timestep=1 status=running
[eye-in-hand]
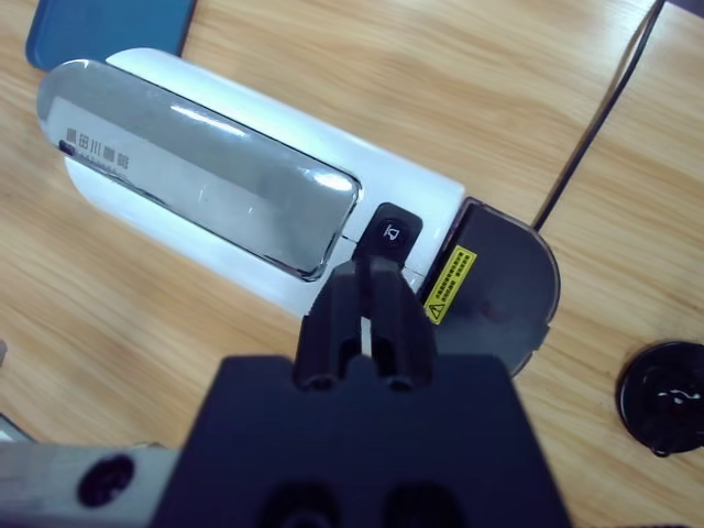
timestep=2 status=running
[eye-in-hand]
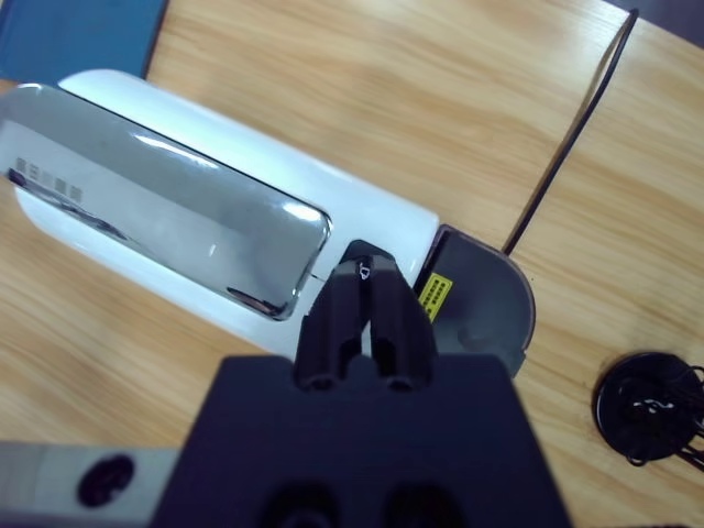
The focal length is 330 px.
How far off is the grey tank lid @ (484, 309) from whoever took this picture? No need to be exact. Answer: About 178 millimetres from the camera.
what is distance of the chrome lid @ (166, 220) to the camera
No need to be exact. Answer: 140 millimetres.
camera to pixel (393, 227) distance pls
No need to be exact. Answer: Somewhere near 139 millimetres.
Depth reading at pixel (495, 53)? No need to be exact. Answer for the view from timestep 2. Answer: I'd say 337 millimetres.
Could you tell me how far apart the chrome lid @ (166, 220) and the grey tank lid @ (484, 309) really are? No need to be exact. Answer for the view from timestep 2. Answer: Close to 161 millimetres.
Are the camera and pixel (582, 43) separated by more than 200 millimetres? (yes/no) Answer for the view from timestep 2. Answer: Yes
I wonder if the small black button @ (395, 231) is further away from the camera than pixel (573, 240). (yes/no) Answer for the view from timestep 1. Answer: No
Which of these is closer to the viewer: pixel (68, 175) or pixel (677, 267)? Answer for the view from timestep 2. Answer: It's pixel (68, 175).
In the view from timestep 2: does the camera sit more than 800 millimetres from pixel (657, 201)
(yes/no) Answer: No
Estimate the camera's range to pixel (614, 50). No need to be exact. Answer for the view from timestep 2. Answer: Roughly 325 millimetres.
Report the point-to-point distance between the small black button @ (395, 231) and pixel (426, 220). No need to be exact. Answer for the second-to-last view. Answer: Approximately 14 millimetres.
